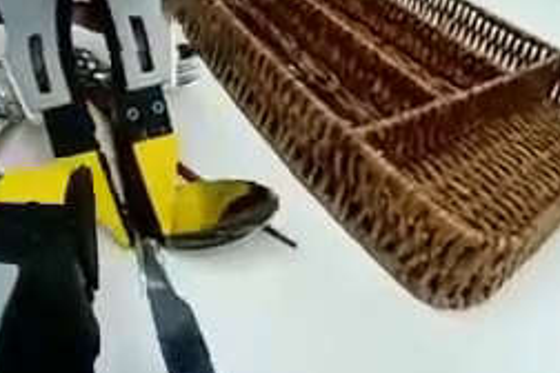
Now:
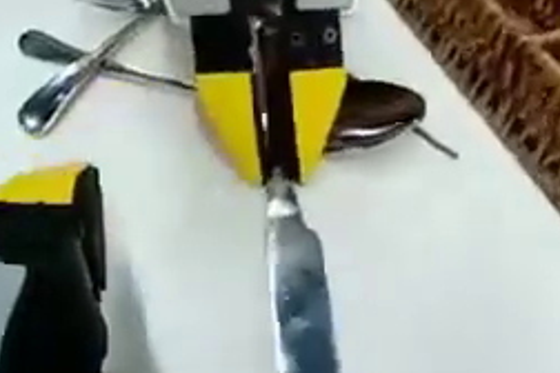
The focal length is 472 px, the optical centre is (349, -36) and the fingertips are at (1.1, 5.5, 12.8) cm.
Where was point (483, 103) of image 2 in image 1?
[320, 190]
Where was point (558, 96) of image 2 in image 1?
[382, 184]
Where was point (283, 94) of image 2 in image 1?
[131, 164]
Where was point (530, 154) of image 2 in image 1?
[368, 235]
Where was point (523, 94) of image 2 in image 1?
[353, 181]
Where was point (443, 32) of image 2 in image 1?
[281, 123]
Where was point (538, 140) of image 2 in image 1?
[374, 223]
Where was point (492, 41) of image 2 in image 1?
[320, 133]
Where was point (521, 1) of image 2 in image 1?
[359, 85]
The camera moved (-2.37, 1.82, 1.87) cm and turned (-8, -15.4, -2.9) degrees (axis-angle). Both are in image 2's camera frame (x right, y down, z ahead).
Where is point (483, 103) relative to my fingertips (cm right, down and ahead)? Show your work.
Same point in image 1: (320, 190)
Lens distortion: too large to triangulate
Estimated depth ~ 22.3 cm
Right of the camera ~ 6.7 cm
Down from the camera ~ 7.0 cm
From the fingertips = (right, down, depth) - fingertips = (6.7, 7.0, 22.3) - (1.1, 5.5, 12.8) = (5.6, 1.5, 9.5) cm
Between the fingers? no
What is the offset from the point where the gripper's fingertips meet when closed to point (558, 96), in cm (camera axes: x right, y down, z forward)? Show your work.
Same point in image 1: (382, 184)
Lens distortion: too large to triangulate
Estimated depth ~ 17.9 cm
Right of the camera ~ 8.8 cm
Down from the camera ~ 5.6 cm
From the fingertips = (right, down, depth) - fingertips = (8.8, 5.6, 17.9) - (1.1, 5.5, 12.8) = (7.7, 0.1, 5.1) cm
Between the fingers? no
